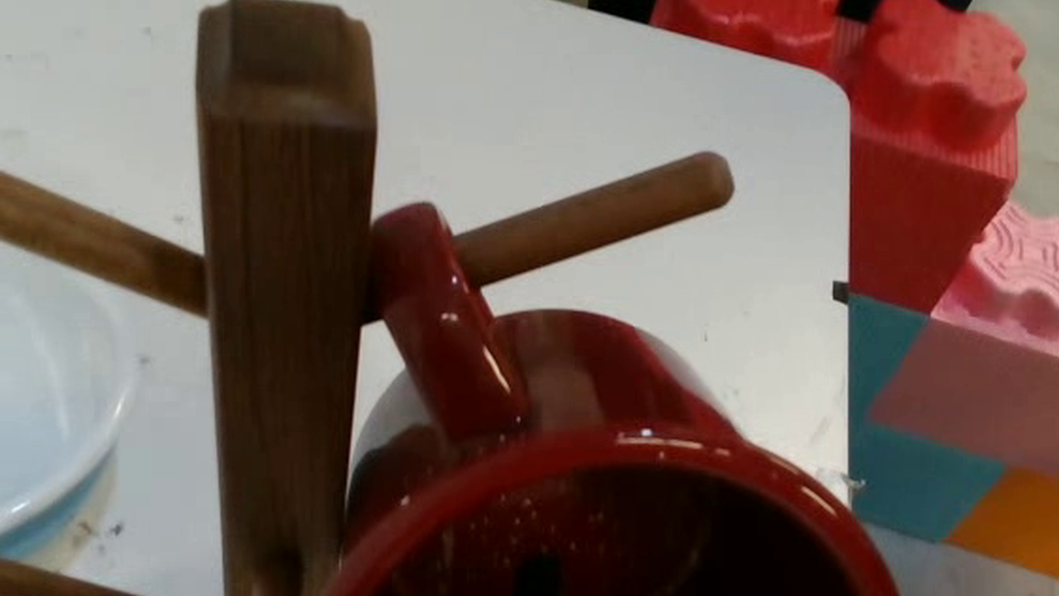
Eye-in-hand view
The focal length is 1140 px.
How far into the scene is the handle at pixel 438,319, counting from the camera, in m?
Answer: around 0.173 m
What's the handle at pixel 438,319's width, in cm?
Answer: around 1.5 cm
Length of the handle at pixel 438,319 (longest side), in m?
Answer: around 0.040 m
